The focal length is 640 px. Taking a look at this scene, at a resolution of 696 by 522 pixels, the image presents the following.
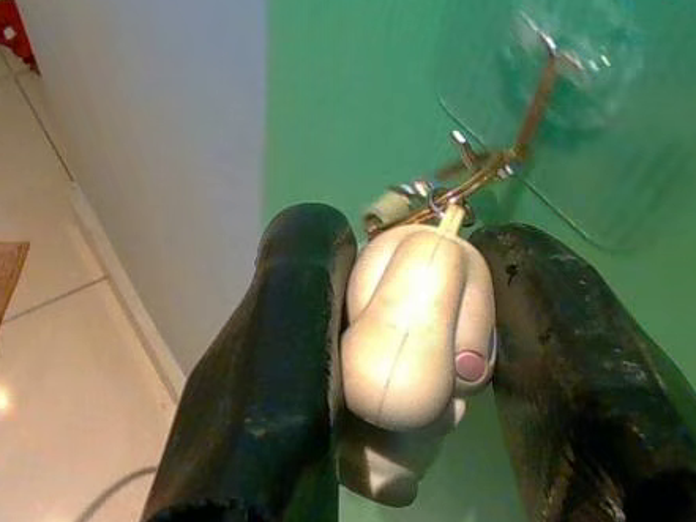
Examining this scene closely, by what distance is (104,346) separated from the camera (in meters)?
0.915

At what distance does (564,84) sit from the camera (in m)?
0.100

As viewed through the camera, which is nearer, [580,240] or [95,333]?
[580,240]

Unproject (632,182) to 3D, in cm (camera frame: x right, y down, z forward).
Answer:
(4.5, -1.3, 9.8)

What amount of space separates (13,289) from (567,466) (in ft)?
3.393

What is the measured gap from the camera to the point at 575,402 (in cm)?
6.4

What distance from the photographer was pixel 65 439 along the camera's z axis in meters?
0.848

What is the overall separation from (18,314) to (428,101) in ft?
3.143

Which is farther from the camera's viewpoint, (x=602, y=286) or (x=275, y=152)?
(x=275, y=152)

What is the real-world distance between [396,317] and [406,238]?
18mm

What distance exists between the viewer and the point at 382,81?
0.478 ft

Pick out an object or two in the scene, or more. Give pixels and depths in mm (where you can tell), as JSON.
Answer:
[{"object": "keys", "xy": [420, 335], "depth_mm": 78}, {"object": "thin metal ring", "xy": [436, 201]}, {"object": "wire hook", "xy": [535, 101]}]

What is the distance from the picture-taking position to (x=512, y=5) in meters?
0.103

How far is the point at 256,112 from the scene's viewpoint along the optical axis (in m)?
0.233

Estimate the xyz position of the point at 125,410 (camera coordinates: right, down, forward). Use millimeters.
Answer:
(-309, 205, 871)

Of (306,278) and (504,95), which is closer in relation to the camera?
(306,278)

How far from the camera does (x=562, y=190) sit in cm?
10.8

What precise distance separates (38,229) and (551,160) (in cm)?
104.6
